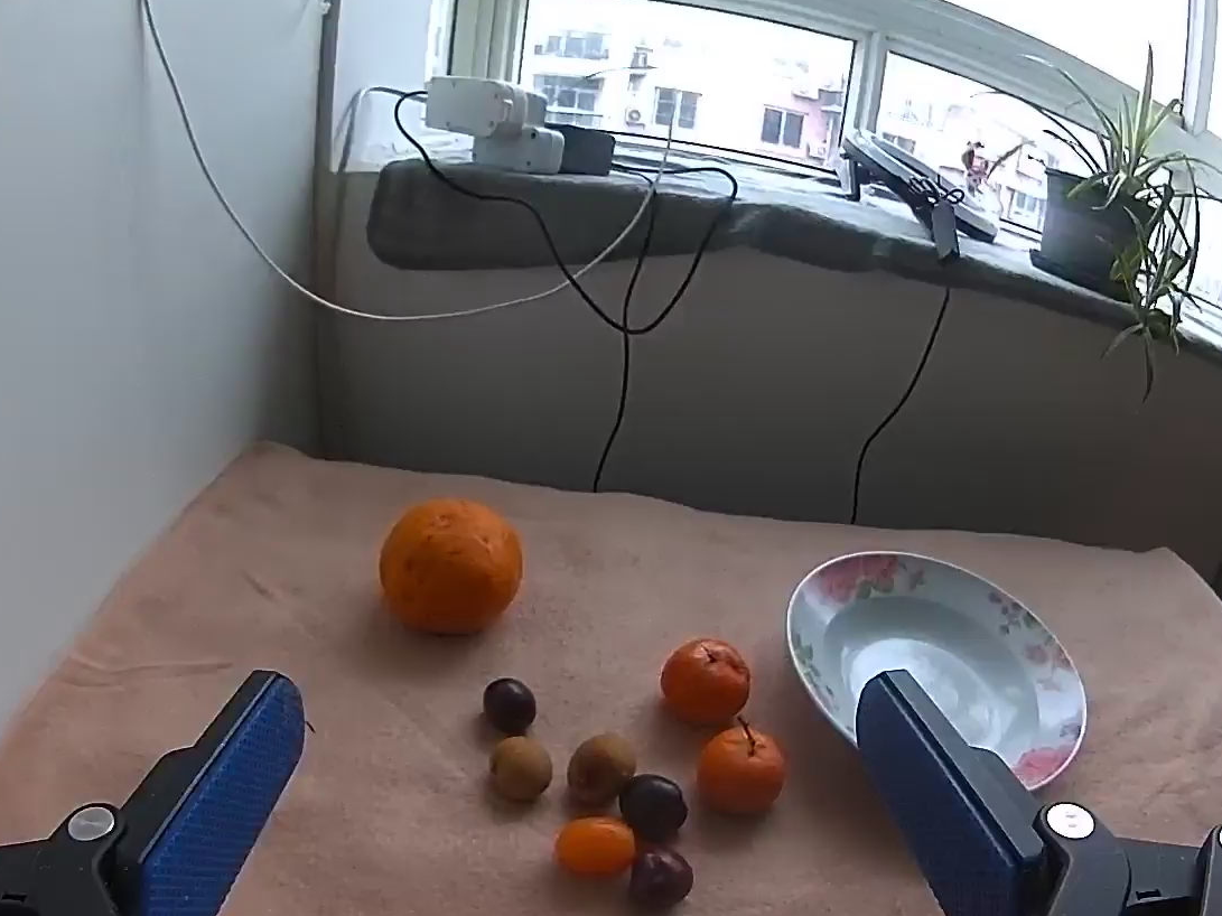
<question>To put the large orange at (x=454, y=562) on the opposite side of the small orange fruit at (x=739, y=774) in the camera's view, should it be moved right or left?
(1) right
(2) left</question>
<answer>(1) right</answer>
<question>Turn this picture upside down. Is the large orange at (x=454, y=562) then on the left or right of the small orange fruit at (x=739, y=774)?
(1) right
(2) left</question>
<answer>(1) right</answer>
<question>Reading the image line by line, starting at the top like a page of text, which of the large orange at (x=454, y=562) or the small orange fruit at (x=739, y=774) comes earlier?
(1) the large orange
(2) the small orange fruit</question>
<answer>(1) the large orange</answer>
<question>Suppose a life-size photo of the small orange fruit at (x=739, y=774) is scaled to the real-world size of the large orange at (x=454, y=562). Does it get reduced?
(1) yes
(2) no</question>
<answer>(2) no</answer>
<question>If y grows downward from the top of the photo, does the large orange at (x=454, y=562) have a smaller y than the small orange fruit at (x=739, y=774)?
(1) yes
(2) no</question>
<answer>(1) yes</answer>
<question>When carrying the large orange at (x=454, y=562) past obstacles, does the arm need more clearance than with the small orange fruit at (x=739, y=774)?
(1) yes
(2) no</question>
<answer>(1) yes</answer>
